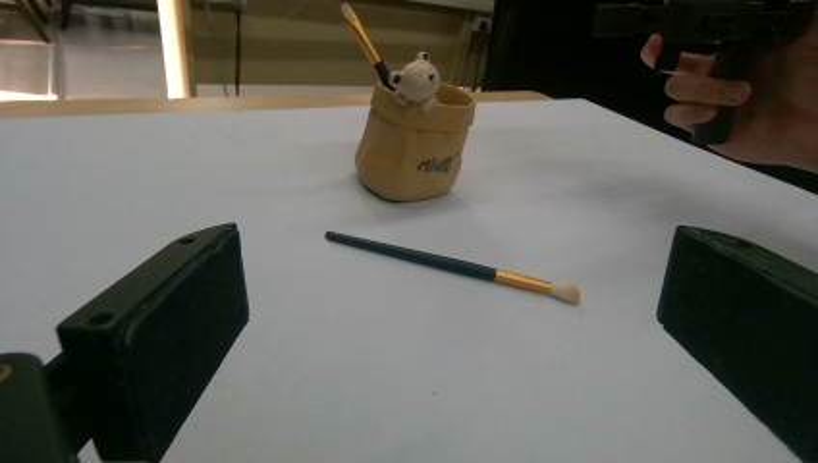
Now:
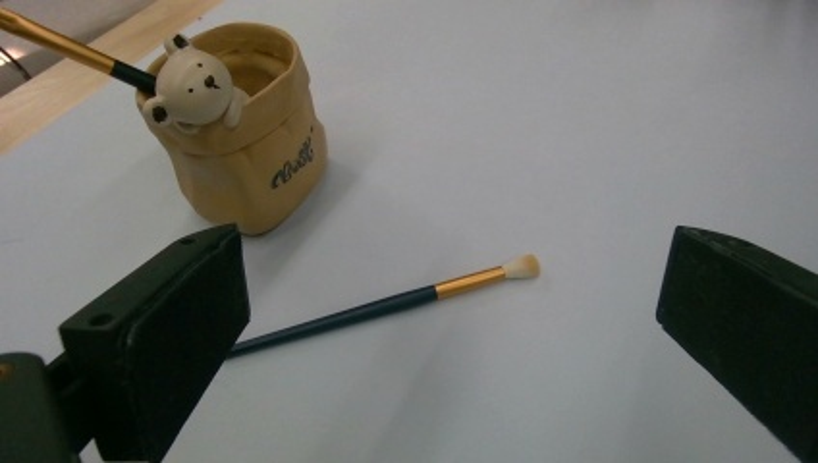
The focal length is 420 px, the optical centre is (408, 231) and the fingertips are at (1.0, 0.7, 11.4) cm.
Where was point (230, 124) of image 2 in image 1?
[423, 109]
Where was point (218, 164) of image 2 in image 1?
[399, 132]
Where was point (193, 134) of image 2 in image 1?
[401, 104]
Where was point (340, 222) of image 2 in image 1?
[444, 220]
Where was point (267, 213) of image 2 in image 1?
[403, 185]
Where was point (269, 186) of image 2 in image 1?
[416, 165]
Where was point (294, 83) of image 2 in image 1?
[465, 115]
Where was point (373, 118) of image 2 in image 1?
[492, 186]
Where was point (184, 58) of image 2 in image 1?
[423, 63]
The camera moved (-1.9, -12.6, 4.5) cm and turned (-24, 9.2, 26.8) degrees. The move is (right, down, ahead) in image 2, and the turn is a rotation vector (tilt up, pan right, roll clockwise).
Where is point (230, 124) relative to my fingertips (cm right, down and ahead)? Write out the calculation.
Same point in image 1: (423, 109)
Lens distortion: small
Without the rotation = (423, 109) rotated by (24, -9.2, -26.8) degrees = (231, -95)
Disparity in y = -95 - 124 = -219 px
Pixels from centre = -95 - 231 = -326 px
Depth = (focal length · move down - pixels from centre · move ahead) / disparity = (420 · (-12.6) - (-326) · 4.5) / (-219) = (-5292 - (-1467)) / (-219) = -3825 / (-219) = 17.5 cm
Right of the camera = (x - centre x) · depth / focal length = (230 - 408) · 17.5 / 420 = -7.4 cm
Down from the camera = (y - centre y) · depth / focal length = (124 - 231) · 17.5 / 420 = -4.5 cm
From the fingertips = (right, down, depth) - fingertips = (-7.4, -4.5, 17.5) - (1.0, 0.7, 11.4) = (-8.4, -5.2, 6.1) cm
Between the fingers? no
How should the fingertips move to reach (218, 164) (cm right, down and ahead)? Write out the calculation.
Same point in image 1: (399, 132)
Lens distortion: small
Without the rotation = (399, 132) rotated by (24, -9.2, -26.8) degrees = (220, -49)
Disparity in y = -49 - 164 = -213 px
Pixels from centre = -49 - 231 = -280 px
Depth = (focal length · move down - pixels from centre · move ahead) / disparity = (420 · (-12.6) - (-280) · 4.5) / (-213) = (-5292 - (-1260)) / (-213) = -4032 / (-213) = 18.9 cm
Right of the camera = (x - centre x) · depth / focal length = (218 - 408) · 18.9 / 420 = -8.5 cm
Down from the camera = (y - centre y) · depth / focal length = (164 - 231) · 18.9 / 420 = -3.0 cm
From the fingertips = (right, down, depth) - fingertips = (-8.5, -3.0, 18.9) - (1.0, 0.7, 11.4) = (-9.5, -3.7, 7.5) cm
Between the fingers? no
